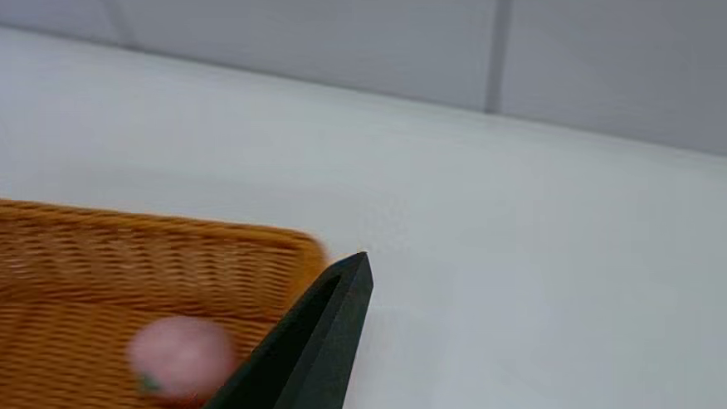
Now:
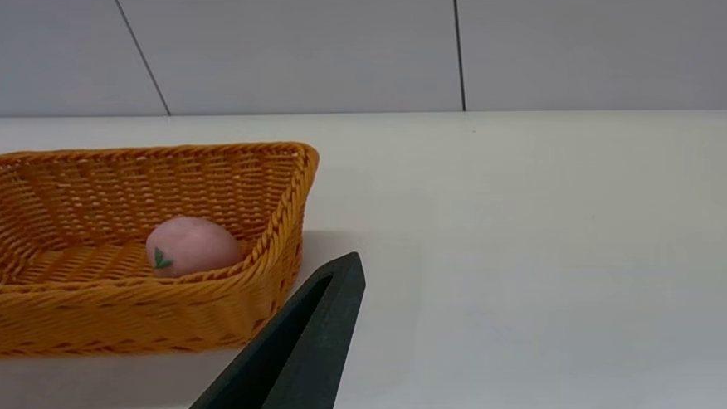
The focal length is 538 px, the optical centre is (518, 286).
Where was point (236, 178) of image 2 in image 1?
[229, 262]
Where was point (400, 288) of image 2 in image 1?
[398, 408]
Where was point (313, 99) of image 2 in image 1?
[312, 78]
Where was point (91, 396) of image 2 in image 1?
out of view
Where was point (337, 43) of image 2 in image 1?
[347, 29]
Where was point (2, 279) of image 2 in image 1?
out of view
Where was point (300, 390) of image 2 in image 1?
on the gripper
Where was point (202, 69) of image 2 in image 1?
[181, 20]
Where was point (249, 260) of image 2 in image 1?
out of view
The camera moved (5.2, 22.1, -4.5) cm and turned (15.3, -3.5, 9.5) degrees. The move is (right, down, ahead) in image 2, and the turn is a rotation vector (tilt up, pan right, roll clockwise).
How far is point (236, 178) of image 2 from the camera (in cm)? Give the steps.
Same point in image 1: (229, 262)
Lens distortion: small
Without the rotation = (229, 262) rotated by (-15.3, 3.5, -9.5) degrees = (273, 452)
Shift in y = 452 - 178 = 274 px
Pixels from centre = 452 - 286 = 166 px
Depth = (focal length * move down - pixels from centre * move ahead) / shift = (538 * 22.1 - 166 * (-4.5)) / 274 = (11889.8 - (-747)) / 274 = 12636.8 / 274 = 46.1 cm
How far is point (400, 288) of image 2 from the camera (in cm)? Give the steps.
Same point in image 1: (398, 408)
Lens distortion: small
Without the rotation = (398, 408) rotated by (-15.3, 3.5, -9.5) degrees = (457, 588)
Shift in y = 588 - 288 = 300 px
Pixels from centre = 588 - 286 = 302 px
Depth = (focal length * move down - pixels from centre * move ahead) / shift = (538 * 22.1 - 302 * (-4.5)) / 300 = (11889.8 - (-1359)) / 300 = 13248.8 / 300 = 44.2 cm
